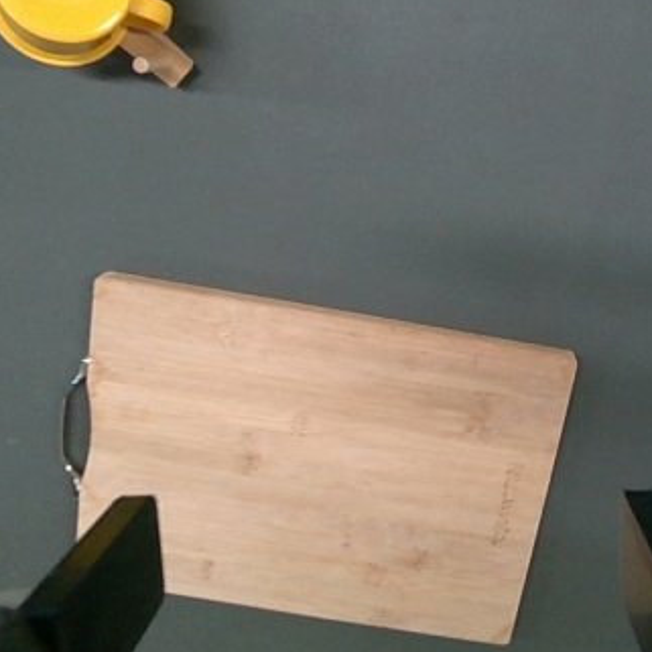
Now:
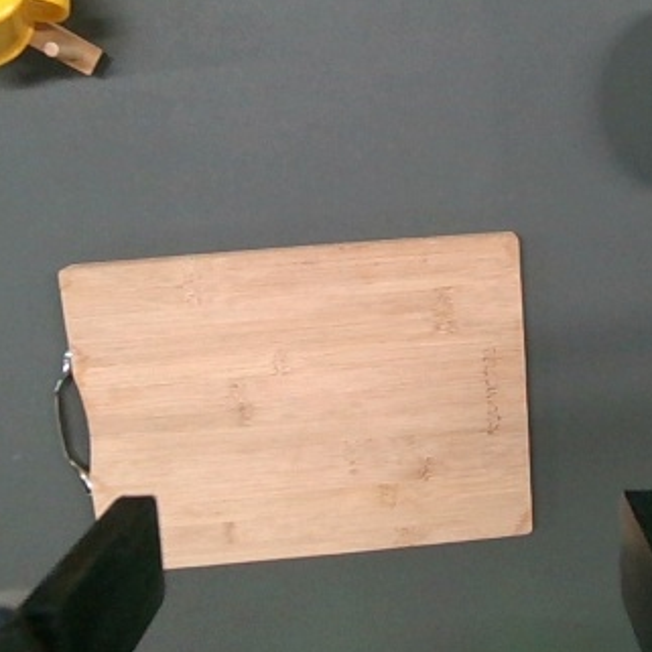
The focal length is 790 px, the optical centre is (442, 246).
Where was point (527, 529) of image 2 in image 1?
[504, 640]
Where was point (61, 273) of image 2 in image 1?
[98, 280]
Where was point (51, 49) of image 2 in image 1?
[141, 65]
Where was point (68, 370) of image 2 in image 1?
[82, 376]
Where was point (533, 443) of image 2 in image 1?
[533, 560]
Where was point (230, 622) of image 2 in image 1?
[186, 650]
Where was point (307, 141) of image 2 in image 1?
[385, 208]
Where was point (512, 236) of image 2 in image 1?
[572, 359]
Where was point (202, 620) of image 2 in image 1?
[159, 641]
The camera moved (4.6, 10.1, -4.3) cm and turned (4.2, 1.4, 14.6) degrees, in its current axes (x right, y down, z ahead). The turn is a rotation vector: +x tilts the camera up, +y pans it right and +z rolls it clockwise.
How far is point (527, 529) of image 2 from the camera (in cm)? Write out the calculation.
Match in image 1: (504, 640)
Lens distortion: small
Corrected for the turn = (504, 640) rotated by (-4.2, -1.4, -14.6) degrees = (595, 686)
Disparity in y = 686 - 529 = 157 px
Pixels from centre = 686 - 246 = 440 px
Depth = (focal length · move down - pixels from centre · move ahead) / disparity = (790 · 10.1 - 440 · (-4.3)) / 157 = (7979 - (-1892)) / 157 = 9871 / 157 = 62.9 cm
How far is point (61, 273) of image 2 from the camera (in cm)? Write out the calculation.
Match in image 1: (98, 280)
Lens distortion: small
Corrected for the turn = (98, 280) rotated by (-4.2, -1.4, -14.6) degrees = (99, 429)
Disparity in y = 429 - 273 = 156 px
Pixels from centre = 429 - 246 = 183 px
Depth = (focal length · move down - pixels from centre · move ahead) / disparity = (790 · 10.1 - 183 · (-4.3)) / 156 = (7979 - (-786.9)) / 156 = 8765.9 / 156 = 56.2 cm
